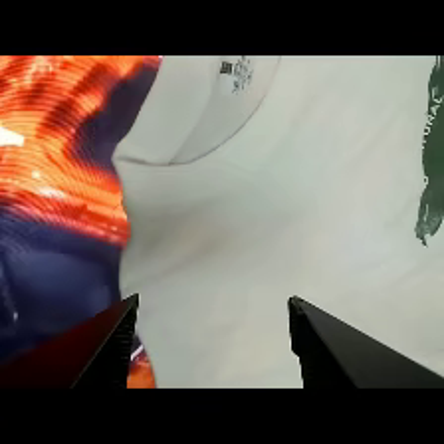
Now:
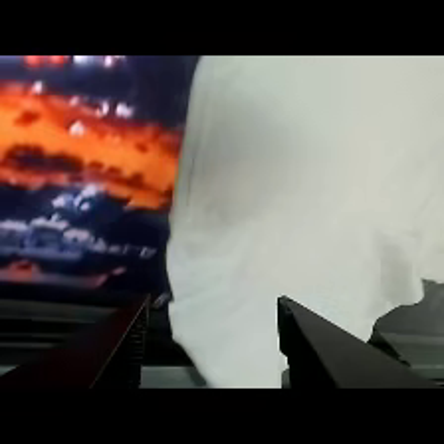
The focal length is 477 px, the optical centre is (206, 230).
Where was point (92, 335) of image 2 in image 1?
on the gripper
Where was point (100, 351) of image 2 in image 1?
on the gripper
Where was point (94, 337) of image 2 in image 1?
on the gripper
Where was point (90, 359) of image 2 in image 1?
on the gripper
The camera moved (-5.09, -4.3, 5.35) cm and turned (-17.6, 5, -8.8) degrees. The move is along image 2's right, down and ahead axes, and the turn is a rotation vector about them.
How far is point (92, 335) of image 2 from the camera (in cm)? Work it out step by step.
Same point in image 1: it moves with the camera, so can't triangulate
Estimated depth ≈ 12.3 cm
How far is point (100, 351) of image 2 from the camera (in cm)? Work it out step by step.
Same point in image 1: it moves with the camera, so can't triangulate
Estimated depth ≈ 11.4 cm
